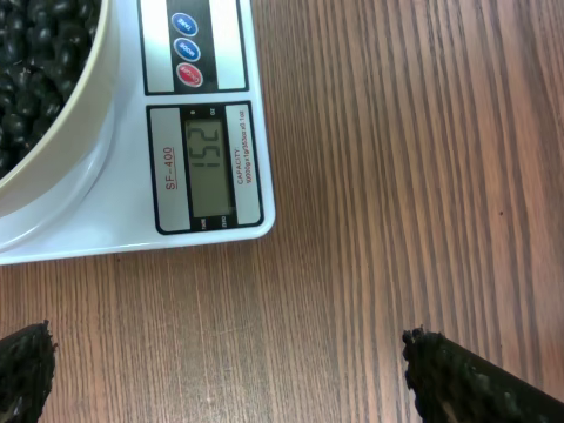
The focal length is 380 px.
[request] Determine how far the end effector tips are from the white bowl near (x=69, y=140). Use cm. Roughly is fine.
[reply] 9
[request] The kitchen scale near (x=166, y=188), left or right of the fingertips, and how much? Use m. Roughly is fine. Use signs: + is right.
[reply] -0.04
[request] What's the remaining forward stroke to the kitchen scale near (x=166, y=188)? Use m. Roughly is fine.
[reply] 0.11
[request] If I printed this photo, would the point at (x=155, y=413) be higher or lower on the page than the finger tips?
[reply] lower
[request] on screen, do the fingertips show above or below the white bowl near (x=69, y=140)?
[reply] below
